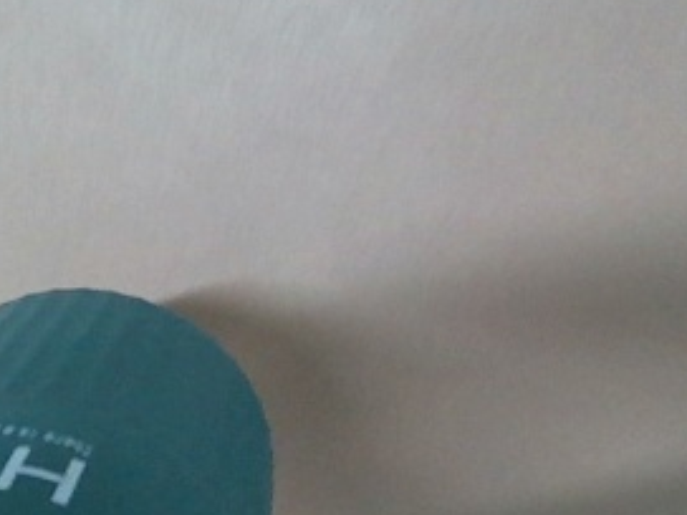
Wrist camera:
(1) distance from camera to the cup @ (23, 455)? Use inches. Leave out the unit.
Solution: 4.8
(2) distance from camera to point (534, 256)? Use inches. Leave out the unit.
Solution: 9.1
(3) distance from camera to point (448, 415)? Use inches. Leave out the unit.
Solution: 9.4
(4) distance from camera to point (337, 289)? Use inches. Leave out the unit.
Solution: 9.3
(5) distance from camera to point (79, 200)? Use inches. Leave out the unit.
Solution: 9.5
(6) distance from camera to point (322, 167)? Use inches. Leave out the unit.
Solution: 9.2
